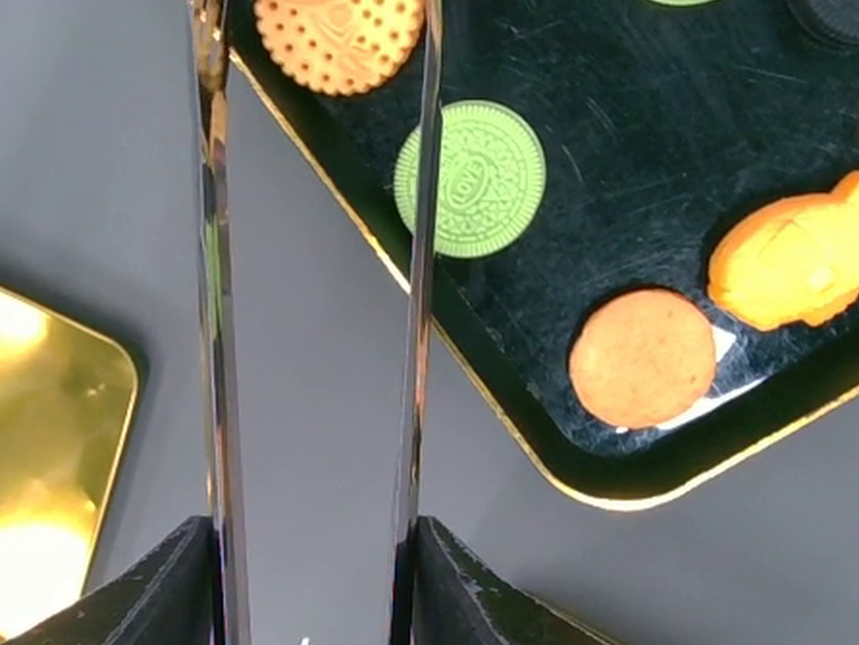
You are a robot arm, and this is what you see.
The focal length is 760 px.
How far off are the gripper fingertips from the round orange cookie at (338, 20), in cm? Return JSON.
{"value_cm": 15.2}
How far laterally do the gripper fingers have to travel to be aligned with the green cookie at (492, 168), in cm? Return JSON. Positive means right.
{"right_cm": 5.2}
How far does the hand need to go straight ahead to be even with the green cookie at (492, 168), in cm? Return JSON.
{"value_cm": 12.2}
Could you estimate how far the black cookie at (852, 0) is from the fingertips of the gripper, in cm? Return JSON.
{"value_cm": 19.0}
